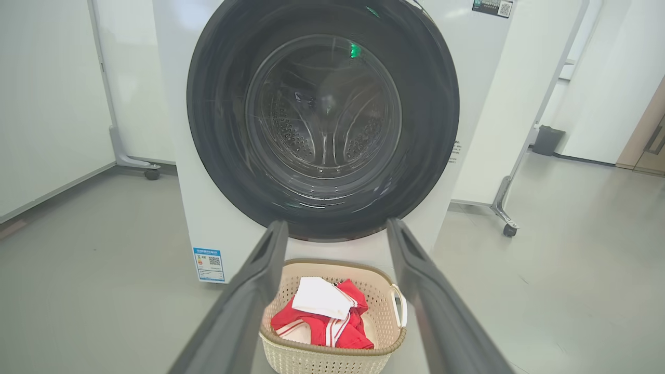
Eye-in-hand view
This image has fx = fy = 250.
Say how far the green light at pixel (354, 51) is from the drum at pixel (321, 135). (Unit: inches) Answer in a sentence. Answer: I'd say 7.0 inches.
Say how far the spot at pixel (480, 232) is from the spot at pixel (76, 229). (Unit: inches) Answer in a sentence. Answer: I'd say 55.8 inches.
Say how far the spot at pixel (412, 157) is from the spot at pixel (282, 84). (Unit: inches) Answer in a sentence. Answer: I'd say 11.7 inches.
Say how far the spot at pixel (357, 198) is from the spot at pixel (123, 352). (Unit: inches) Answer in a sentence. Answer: I'd say 20.8 inches.
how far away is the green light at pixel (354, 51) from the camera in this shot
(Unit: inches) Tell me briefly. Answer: Somewhere near 17.1 inches.
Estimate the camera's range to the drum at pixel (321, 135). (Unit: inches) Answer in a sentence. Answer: Its depth is about 21.7 inches.
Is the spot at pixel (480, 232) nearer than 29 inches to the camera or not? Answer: nope
